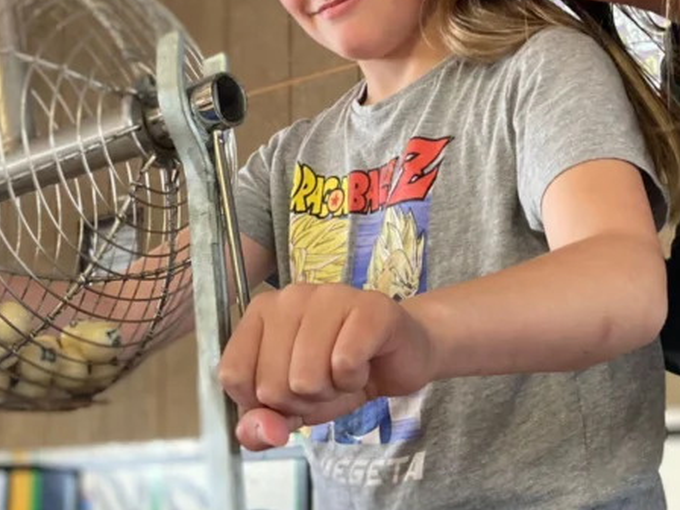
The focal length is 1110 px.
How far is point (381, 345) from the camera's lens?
38 centimetres

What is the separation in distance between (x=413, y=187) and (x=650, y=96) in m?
0.15

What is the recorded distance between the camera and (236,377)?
394 mm

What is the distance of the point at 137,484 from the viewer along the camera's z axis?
724 mm

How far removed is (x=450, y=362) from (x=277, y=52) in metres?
0.29

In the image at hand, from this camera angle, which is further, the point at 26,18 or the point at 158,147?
the point at 26,18

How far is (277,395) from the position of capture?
386mm

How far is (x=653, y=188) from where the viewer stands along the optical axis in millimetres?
565

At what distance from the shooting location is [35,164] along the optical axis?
0.54m

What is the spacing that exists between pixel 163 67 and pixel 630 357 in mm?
311

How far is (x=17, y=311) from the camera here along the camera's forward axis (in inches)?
21.6

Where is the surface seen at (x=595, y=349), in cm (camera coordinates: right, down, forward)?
(11, 4, 47)

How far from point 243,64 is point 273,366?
1.01 feet

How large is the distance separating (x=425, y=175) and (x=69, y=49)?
0.23m

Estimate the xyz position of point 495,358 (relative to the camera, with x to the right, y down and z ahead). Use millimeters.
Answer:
(62, 41, 443)

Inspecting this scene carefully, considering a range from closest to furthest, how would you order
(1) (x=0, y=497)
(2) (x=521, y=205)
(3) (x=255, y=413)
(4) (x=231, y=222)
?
(3) (x=255, y=413) < (4) (x=231, y=222) < (2) (x=521, y=205) < (1) (x=0, y=497)

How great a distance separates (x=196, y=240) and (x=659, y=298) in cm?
20

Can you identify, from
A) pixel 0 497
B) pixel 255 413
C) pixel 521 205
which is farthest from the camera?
pixel 0 497

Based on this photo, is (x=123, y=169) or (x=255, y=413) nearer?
(x=255, y=413)

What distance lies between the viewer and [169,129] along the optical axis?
49 cm

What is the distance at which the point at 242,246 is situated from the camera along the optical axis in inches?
21.3

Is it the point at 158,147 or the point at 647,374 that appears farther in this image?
the point at 647,374

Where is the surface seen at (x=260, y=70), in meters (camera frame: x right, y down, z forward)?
(-0.05, -0.11, 0.65)
